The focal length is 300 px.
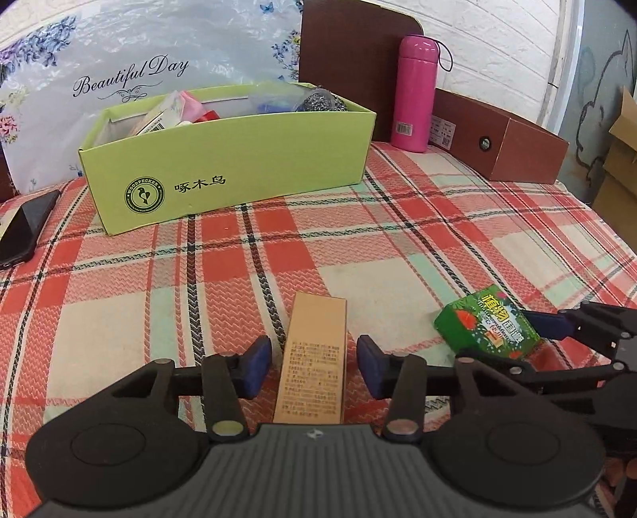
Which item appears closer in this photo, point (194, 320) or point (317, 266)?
point (194, 320)

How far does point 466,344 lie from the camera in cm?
16.7

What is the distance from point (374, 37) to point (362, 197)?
0.923ft

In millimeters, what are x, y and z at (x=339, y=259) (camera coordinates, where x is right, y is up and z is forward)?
(20, 7, 232)

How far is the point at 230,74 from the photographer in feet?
1.072

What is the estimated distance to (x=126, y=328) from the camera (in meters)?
0.162

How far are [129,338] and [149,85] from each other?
33.7 cm

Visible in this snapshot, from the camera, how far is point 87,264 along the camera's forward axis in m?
0.195

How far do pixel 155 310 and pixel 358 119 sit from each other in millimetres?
246

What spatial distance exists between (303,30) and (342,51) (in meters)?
0.070

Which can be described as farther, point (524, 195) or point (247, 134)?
point (524, 195)

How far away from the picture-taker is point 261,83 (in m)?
0.349

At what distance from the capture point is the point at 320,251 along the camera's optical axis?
237 millimetres

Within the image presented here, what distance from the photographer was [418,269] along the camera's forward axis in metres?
0.234

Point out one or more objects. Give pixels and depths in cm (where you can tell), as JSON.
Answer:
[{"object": "black phone", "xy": [26, 225]}, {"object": "tan carton", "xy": [314, 358], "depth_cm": 14.0}, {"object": "pink flask", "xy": [416, 93], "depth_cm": 37.4}, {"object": "light green open box", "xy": [239, 159], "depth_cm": 23.9}, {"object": "long brown box", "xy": [505, 140], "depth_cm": 34.2}, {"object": "white printed carton", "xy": [153, 119], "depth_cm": 20.3}]

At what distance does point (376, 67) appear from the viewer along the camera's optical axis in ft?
1.251

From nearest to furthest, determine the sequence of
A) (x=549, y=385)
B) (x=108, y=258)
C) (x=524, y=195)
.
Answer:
(x=549, y=385)
(x=108, y=258)
(x=524, y=195)

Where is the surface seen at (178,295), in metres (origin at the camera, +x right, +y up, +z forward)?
(-0.092, -0.018, 0.186)
